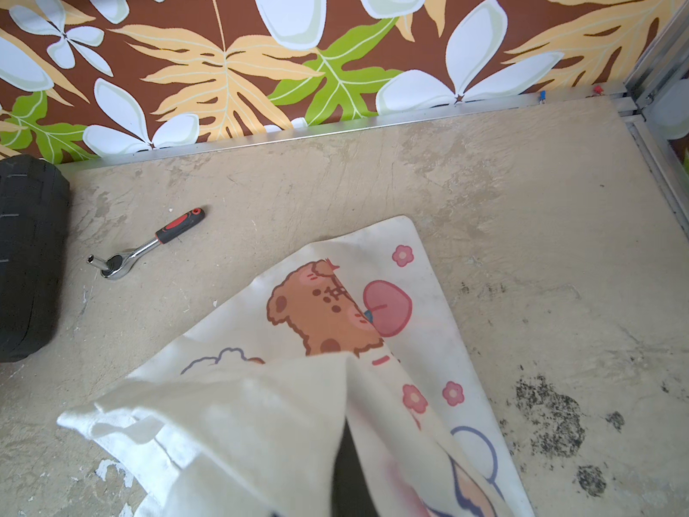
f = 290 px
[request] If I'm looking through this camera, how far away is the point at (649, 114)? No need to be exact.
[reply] around 41 cm
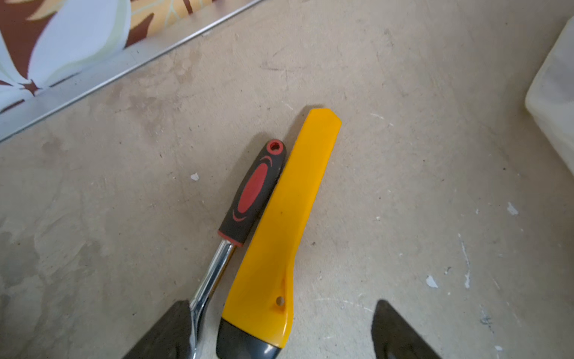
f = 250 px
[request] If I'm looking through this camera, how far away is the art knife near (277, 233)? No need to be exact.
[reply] around 15 cm
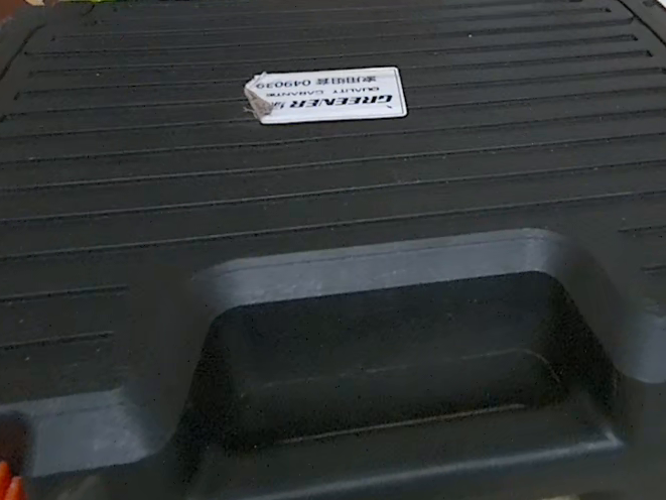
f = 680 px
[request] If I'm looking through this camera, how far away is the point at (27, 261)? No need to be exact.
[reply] around 22 cm
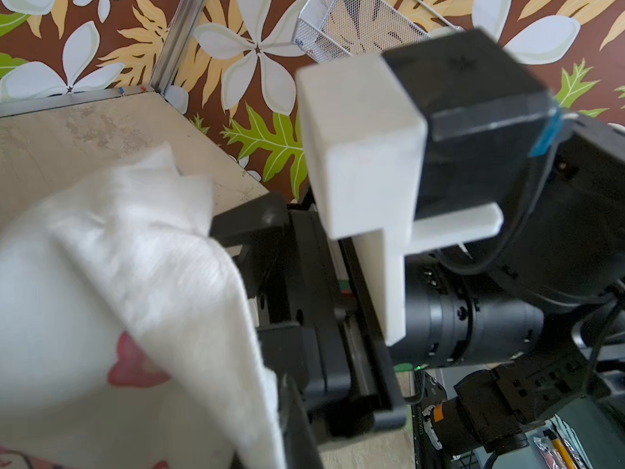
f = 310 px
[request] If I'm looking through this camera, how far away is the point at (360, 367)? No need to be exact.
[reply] around 11 cm
